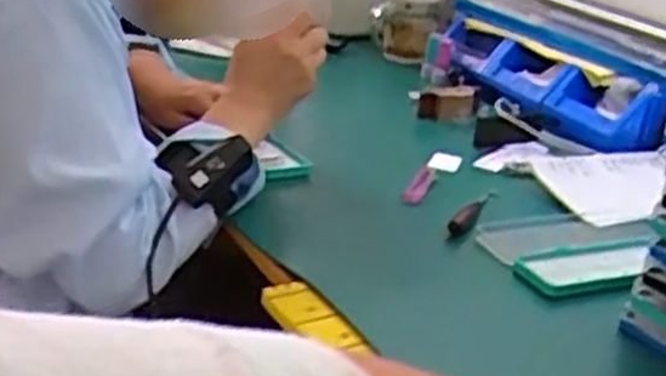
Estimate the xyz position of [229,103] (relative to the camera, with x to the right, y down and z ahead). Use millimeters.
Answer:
(-105, -86, 954)

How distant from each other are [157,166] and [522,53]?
0.655m

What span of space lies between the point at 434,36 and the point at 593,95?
0.319m

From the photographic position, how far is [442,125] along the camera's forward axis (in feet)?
3.955

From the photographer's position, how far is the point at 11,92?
77.0 centimetres

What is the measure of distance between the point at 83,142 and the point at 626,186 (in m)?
0.565

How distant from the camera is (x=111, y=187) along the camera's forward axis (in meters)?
0.782

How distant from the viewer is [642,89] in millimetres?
1116

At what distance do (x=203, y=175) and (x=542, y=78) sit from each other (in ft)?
1.871

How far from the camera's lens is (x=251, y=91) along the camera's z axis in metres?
0.950

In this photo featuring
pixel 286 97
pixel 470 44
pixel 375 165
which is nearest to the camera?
pixel 286 97

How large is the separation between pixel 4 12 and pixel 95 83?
3.74 inches

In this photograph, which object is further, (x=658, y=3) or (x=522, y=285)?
(x=658, y=3)

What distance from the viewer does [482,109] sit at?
3.808ft

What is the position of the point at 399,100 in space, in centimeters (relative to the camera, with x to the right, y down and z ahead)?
(11.1, -14.6, 156.2)

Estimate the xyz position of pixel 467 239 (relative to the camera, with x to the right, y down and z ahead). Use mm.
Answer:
(123, 47, 857)

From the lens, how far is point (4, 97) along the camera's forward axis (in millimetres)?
775

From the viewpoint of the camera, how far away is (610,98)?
1.143 metres

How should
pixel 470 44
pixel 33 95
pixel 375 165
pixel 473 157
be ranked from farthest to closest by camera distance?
pixel 375 165 → pixel 470 44 → pixel 473 157 → pixel 33 95

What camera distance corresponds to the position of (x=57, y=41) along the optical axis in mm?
778

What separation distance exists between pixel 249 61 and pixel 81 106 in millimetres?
188

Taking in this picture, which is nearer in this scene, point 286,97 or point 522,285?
point 522,285

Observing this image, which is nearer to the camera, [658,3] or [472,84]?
[472,84]
